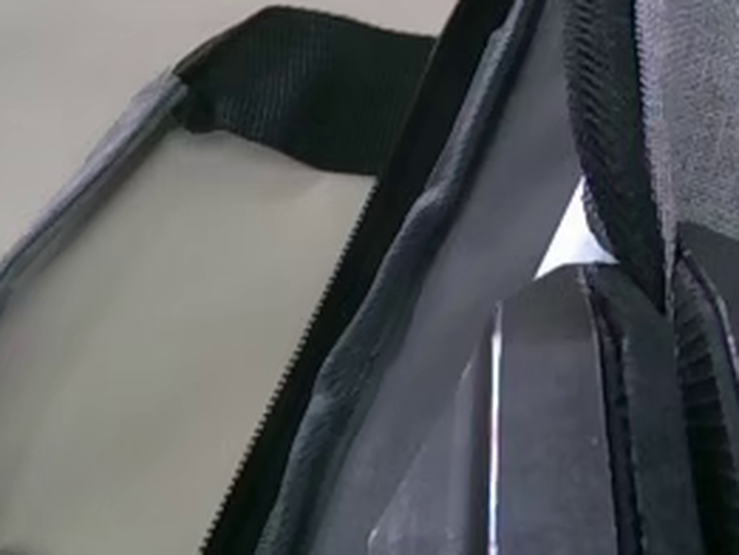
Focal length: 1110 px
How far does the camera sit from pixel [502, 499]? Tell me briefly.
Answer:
The camera is 6.4 cm from pixel [502, 499].
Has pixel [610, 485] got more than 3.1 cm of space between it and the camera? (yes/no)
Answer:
yes
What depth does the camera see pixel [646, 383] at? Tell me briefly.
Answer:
7.4 cm.
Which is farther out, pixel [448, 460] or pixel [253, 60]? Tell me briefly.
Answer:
Pixel [253, 60] is more distant.
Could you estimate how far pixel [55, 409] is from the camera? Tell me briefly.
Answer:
Depth: 19.9 cm.
